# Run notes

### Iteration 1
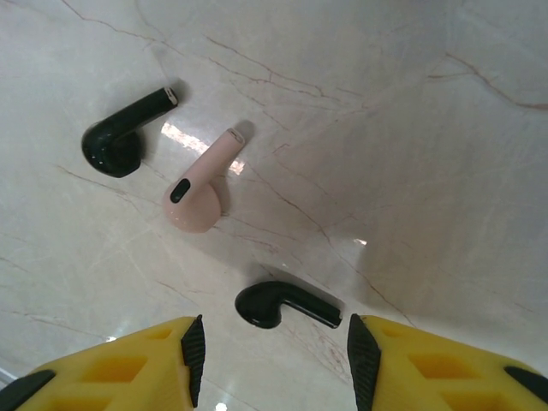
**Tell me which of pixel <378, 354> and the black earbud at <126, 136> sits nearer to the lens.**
pixel <378, 354>

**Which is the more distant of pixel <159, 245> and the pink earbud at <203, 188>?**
pixel <159, 245>


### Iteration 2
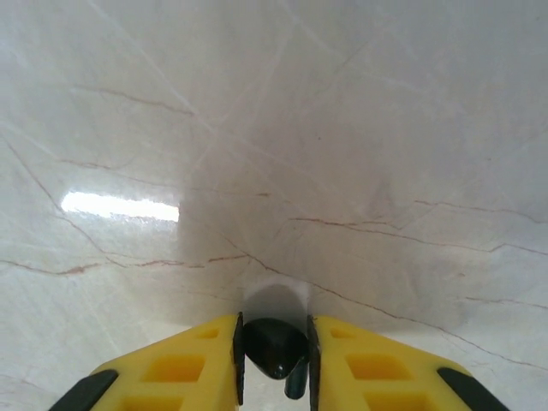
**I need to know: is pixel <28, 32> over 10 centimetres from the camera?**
no

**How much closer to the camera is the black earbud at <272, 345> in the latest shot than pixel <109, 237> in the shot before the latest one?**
3.3 centimetres

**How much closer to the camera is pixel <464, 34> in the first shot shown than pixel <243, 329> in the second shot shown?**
2.7 centimetres

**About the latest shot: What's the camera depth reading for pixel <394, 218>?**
7.8 centimetres

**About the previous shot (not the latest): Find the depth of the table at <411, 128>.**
7.6 centimetres

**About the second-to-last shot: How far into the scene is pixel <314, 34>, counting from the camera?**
7.4 centimetres

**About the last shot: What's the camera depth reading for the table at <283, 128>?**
6.9 centimetres

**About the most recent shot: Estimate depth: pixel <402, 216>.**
7.8 centimetres

